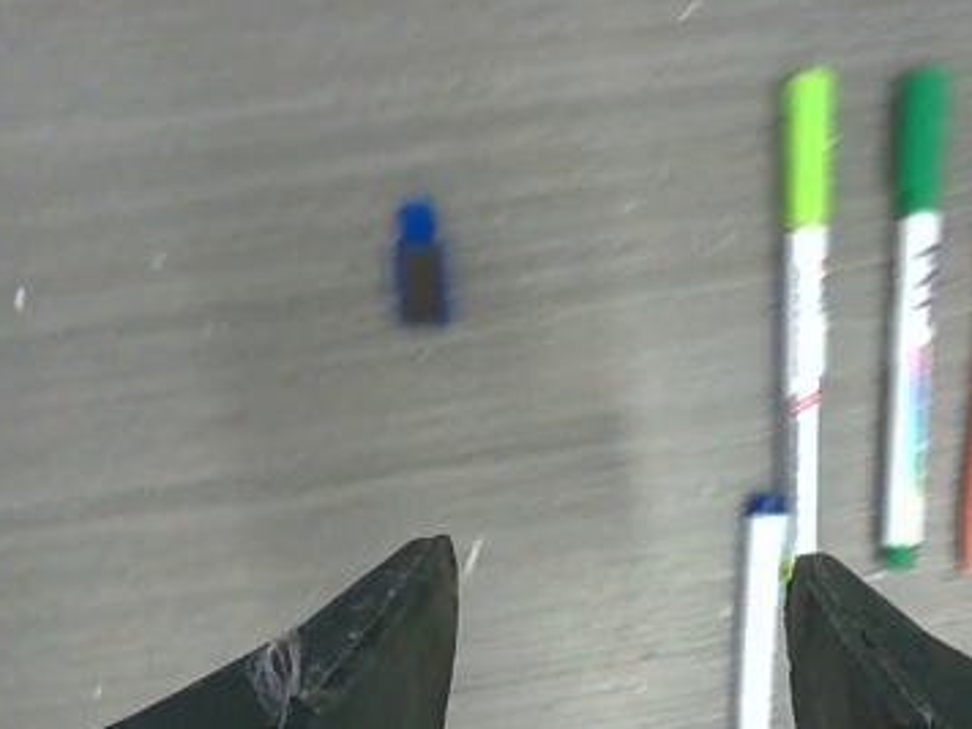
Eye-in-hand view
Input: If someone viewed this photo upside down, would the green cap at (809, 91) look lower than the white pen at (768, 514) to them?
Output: yes
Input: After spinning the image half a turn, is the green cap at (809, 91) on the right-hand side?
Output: no
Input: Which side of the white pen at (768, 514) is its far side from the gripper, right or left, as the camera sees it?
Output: right
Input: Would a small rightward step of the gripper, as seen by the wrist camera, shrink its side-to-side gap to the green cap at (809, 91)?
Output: yes
